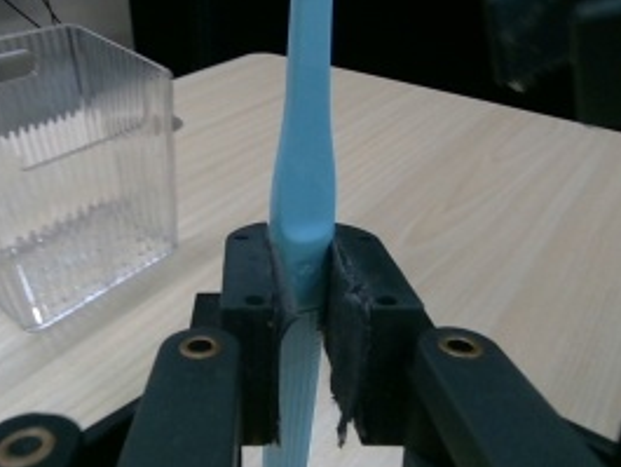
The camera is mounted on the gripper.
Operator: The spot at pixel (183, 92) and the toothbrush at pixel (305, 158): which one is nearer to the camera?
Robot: The toothbrush at pixel (305, 158).
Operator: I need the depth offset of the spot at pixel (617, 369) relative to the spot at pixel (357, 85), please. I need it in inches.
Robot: -11.8 inches.
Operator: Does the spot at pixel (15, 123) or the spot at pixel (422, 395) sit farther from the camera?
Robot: The spot at pixel (15, 123).
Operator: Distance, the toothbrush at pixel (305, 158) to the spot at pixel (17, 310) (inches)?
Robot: 7.8 inches.
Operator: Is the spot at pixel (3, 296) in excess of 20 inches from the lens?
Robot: No.
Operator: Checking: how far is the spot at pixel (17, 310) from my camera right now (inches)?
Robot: 8.8 inches.
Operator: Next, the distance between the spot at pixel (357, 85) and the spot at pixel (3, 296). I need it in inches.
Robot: 16.4 inches.
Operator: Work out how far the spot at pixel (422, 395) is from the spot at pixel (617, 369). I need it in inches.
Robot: 8.5 inches.
